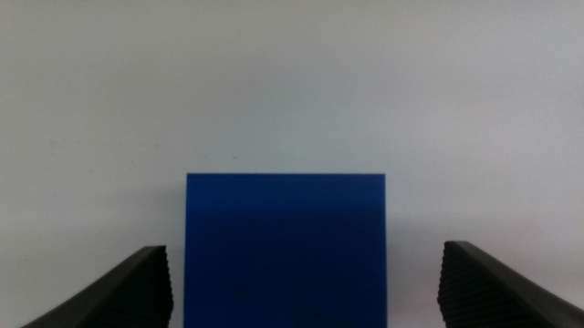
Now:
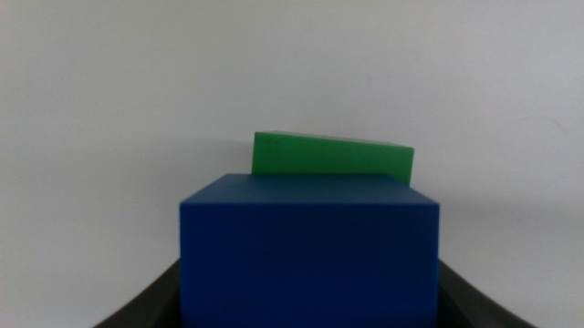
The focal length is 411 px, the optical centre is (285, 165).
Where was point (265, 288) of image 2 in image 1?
moved
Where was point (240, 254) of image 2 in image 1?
moved
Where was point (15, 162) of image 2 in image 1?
out of view
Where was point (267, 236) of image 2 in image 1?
moved
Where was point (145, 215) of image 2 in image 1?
out of view
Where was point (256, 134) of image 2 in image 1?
moved
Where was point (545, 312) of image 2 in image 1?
out of view
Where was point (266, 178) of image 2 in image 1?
moved
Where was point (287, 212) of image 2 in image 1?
moved
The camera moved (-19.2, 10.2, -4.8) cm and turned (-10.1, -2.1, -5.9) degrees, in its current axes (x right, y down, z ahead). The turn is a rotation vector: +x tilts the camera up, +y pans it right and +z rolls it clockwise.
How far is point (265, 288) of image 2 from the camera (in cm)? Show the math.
In image 1: it moved, so can't triangulate
Estimated depth: about 8.5 cm
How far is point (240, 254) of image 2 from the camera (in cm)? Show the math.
In image 1: it moved, so can't triangulate
Estimated depth: about 8.4 cm
